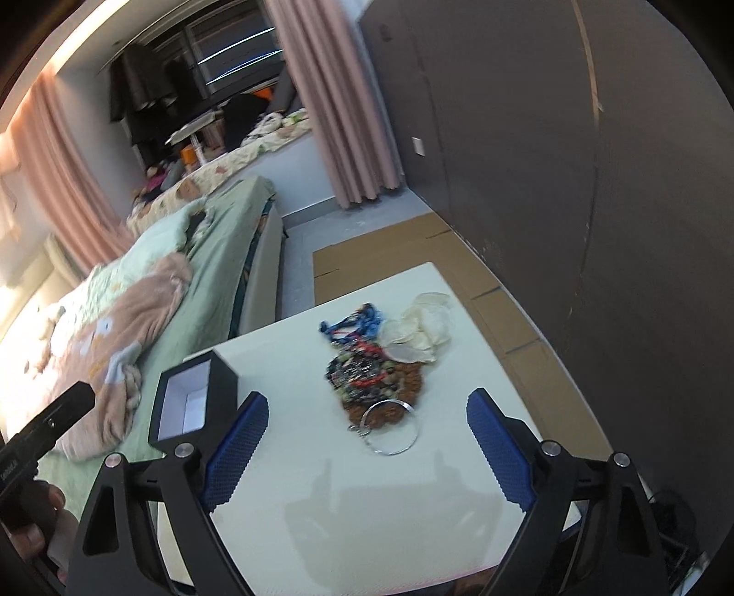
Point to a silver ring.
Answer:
[390,428]

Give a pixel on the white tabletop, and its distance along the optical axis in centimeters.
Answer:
(367, 504), 20.4 centimeters

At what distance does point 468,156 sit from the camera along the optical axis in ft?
2.565

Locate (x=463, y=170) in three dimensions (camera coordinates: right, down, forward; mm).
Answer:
(345, -515, 873)

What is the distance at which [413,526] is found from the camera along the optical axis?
0.180 metres

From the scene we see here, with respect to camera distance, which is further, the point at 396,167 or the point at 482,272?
the point at 396,167

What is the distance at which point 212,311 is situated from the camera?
0.584m

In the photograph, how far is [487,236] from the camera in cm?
90.1

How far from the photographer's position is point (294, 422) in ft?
0.932

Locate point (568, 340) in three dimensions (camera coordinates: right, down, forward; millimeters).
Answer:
(530, 69, 600)

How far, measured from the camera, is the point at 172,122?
158.8 cm

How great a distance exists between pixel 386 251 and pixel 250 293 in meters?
0.663

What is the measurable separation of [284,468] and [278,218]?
1.535 m

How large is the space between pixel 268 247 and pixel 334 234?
459 millimetres

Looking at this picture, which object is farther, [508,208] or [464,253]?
[464,253]

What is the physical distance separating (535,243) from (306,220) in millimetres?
1492

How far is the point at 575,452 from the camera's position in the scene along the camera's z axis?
47.8 cm

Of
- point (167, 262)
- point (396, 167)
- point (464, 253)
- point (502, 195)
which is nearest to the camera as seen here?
point (167, 262)

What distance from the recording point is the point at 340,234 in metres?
1.508
